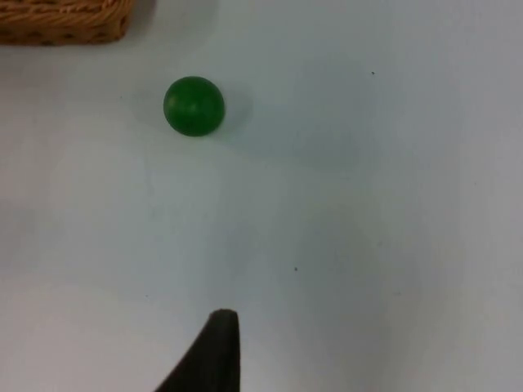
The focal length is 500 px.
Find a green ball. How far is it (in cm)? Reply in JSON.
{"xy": [194, 105], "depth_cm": 35.7}
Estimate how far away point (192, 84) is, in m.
0.359
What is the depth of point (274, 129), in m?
0.390
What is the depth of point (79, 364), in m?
0.347
